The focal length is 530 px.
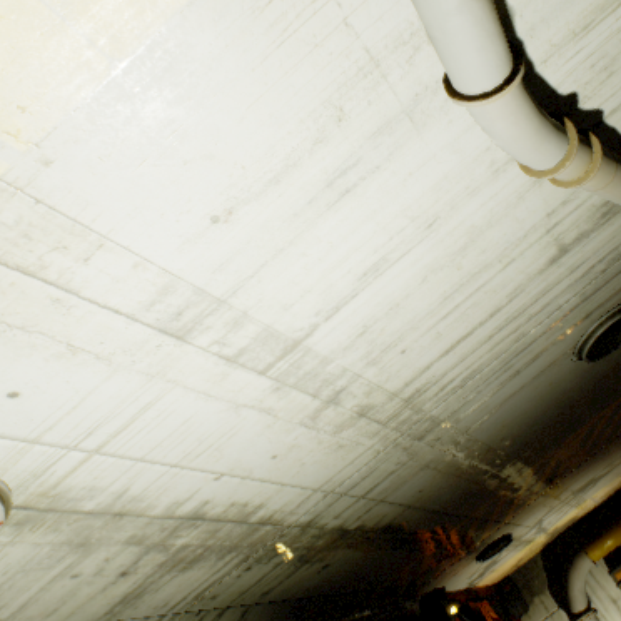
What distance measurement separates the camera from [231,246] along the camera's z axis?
2.34m

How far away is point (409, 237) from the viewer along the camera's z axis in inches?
110

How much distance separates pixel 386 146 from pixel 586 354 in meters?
4.00

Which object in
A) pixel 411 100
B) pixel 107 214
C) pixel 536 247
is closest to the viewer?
pixel 107 214

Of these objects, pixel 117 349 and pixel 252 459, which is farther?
pixel 252 459

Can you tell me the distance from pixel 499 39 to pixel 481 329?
2.53 metres

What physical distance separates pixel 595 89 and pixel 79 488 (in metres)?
3.49

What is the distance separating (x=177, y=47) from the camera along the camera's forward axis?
163 centimetres

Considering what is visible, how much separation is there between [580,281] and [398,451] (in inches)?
85.0

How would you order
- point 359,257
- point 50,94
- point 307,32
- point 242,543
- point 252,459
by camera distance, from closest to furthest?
point 50,94, point 307,32, point 359,257, point 252,459, point 242,543

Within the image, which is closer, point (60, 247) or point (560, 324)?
point (60, 247)

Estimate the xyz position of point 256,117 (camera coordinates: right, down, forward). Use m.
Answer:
(-0.20, -0.72, 1.92)

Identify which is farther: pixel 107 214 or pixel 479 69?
pixel 107 214

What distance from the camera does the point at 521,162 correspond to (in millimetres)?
2429

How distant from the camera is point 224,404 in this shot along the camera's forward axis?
3.20m

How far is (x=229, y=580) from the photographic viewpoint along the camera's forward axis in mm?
5272

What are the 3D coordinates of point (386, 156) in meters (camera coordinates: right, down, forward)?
(0.35, -0.70, 2.31)

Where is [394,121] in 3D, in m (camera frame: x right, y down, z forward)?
(0.37, -0.82, 2.18)

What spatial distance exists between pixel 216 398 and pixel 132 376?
56 cm

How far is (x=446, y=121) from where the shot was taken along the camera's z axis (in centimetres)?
230

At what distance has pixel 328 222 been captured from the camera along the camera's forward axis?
2.47m

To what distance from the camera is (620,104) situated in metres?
2.72

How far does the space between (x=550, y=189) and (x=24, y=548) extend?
12.0ft
